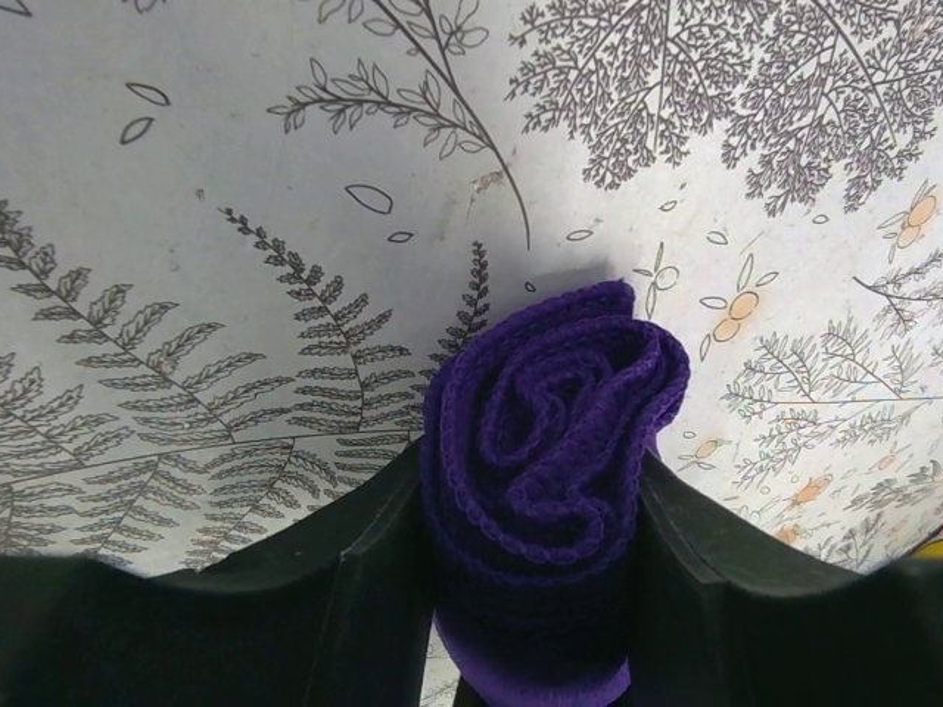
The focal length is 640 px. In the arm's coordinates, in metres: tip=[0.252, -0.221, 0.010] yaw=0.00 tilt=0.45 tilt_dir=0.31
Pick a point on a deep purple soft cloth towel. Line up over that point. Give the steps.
Deep purple soft cloth towel: pixel (556, 396)
Spot straight below the gripper: (512, 416)
Offset right in the image ≈ 0.001 m
Offset up in the image ≈ 0.026 m
Image right, in the arm's axes = (cos(yaw), sin(yaw)) = (cos(0.00), sin(0.00)) = (1.000, 0.000)
Image up, in the arm's axes = (-sin(yaw), cos(yaw)) = (0.000, 1.000)
Move = offset right * image right + offset up * image up = 0.001 * (1.000, 0.000) + 0.026 * (0.000, 1.000) = (0.001, 0.026) m
Goal = tip + move = (0.252, -0.221) + (0.001, 0.026) = (0.253, -0.195) m
Length of the move = sqrt(0.001^2 + 0.026^2) = 0.026 m
Lined up already (within 0.02 m)? 0.026 >= 0.02, so no
